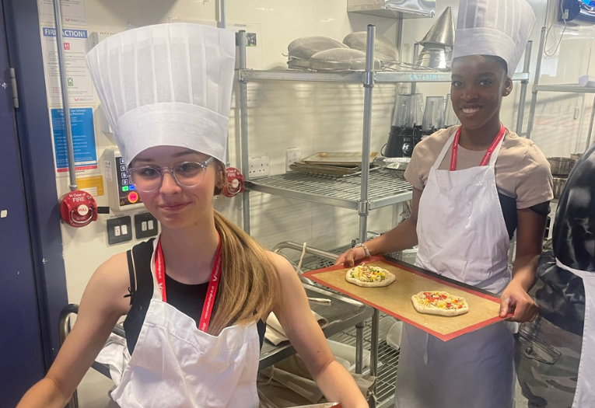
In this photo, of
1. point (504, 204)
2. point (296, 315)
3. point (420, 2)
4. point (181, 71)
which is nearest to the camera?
point (181, 71)

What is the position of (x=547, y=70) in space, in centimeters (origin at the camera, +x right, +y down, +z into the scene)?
(199, -106, 388)

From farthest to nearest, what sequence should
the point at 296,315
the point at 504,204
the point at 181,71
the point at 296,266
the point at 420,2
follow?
the point at 420,2 → the point at 296,266 → the point at 504,204 → the point at 296,315 → the point at 181,71

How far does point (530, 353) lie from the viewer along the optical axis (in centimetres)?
105

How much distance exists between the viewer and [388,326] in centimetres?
241

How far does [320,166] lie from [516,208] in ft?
3.52

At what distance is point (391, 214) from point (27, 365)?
198cm

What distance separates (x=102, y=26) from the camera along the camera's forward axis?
1.63m

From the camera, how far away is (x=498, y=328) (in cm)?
130

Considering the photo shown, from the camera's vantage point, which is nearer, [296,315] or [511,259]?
[296,315]

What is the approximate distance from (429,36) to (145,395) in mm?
2016

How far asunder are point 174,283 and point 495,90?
37.9 inches

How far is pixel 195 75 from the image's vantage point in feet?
3.01

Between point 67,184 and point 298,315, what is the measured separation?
0.98m

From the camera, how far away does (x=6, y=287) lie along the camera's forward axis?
5.02 feet

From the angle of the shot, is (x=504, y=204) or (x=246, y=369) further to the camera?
(x=504, y=204)

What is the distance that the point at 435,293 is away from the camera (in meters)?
1.30

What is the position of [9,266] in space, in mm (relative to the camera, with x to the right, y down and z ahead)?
(-899, 194, 1528)

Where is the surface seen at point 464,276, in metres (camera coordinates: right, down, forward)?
(0.47, 0.21, 1.39)

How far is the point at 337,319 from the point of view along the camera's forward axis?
1.41 meters

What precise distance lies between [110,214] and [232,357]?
962 millimetres

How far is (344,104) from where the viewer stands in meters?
2.50
